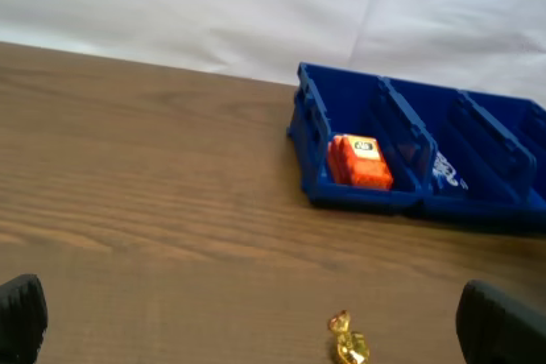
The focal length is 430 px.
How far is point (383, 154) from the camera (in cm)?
43.8
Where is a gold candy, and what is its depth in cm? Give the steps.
Position in the image: (348, 346)
Edges: (334, 350), (365, 344)
Apparent size = sqrt((365 - 334)^2 + (350 - 344)^2) = 32 px
Physical size: about 2.1 cm
Distance from the camera = focal length * physical size / apparent size = 430 * 2.1 / 32 = 28.2 cm
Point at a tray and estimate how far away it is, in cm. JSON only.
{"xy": [489, 206], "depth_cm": 39.5}
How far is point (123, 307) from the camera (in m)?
0.277
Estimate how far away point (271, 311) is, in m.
0.295
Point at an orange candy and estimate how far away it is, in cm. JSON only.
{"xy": [360, 162], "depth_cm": 39.2}
